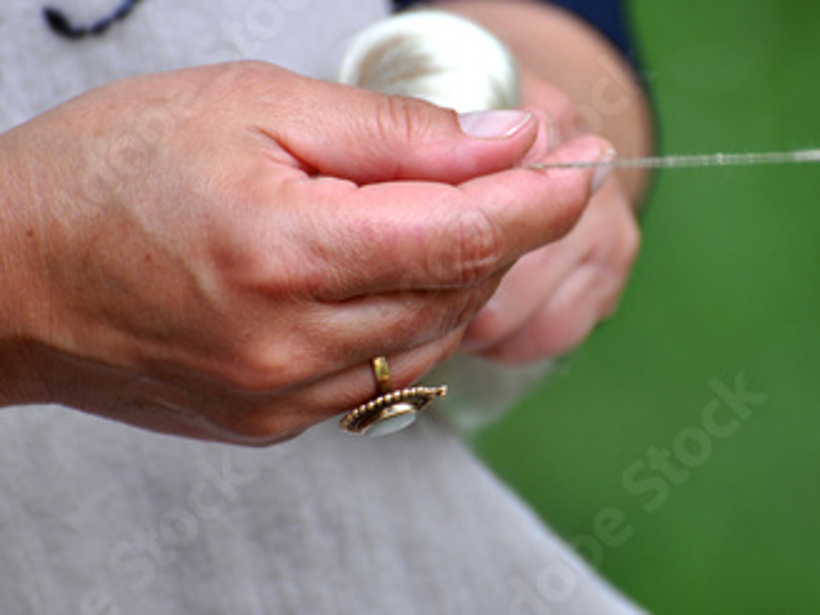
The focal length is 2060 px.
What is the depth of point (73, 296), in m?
0.49
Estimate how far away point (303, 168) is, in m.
0.50
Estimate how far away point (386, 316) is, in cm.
49.7
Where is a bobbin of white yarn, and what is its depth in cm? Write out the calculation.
Position in the image: (456, 86)
Endpoints: (421, 11), (491, 421)
Size in pixels = √((491 − 421)² + (421 − 11)²) = 416 px
Real size ≈ 11.5 cm
Distance from the camera = focal length × real size ÷ size in pixels = 2060 × 11.5 ÷ 416 = 56.9 cm
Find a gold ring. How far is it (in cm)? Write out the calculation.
Position in the image: (388, 406)
Endpoints: (343, 426), (446, 388)
Size in pixels = √((446 − 343)² + (426 − 388)²) = 110 px
Real size ≈ 2.7 cm
Distance from the camera = focal length × real size ÷ size in pixels = 2060 × 2.7 ÷ 110 = 50.6 cm
